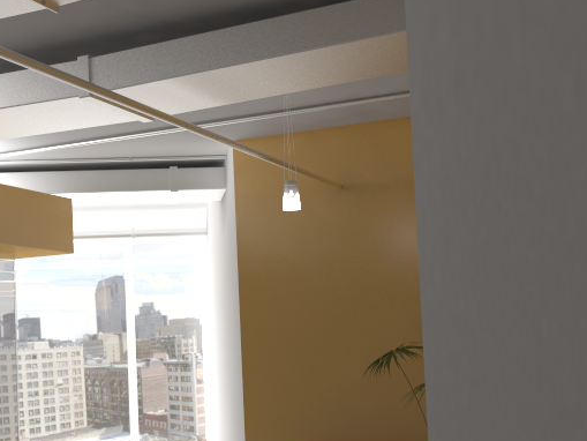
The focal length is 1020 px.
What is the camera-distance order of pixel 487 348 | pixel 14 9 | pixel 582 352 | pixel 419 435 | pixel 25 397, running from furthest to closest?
pixel 25 397 > pixel 419 435 > pixel 14 9 > pixel 487 348 > pixel 582 352

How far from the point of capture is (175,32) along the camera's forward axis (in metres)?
8.28

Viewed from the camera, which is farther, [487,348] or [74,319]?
[74,319]

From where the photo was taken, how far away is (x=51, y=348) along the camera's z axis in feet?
64.6

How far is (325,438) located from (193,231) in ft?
22.3

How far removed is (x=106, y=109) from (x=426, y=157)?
196 inches

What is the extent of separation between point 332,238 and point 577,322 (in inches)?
360

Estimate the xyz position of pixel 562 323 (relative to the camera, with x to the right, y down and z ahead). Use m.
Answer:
(0.74, 0.29, 2.85)

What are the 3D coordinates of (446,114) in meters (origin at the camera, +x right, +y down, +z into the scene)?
(0.57, -0.39, 3.87)

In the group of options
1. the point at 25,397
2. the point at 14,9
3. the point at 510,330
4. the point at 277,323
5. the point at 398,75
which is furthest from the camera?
the point at 25,397

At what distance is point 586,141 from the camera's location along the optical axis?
2.69 m

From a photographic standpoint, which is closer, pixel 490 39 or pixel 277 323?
pixel 490 39

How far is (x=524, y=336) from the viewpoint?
313 cm

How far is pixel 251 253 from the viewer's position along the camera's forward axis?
482 inches

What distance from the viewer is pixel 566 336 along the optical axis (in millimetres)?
2823

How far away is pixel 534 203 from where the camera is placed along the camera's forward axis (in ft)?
9.98

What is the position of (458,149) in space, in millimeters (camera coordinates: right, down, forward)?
(589, -251, 3741)

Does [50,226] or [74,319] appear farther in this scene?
[74,319]

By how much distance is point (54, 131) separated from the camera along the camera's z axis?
934cm

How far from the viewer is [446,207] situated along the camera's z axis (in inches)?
153

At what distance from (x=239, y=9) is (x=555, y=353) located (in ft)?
17.8

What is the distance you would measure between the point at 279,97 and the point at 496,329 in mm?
7384

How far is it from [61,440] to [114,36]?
1295 centimetres
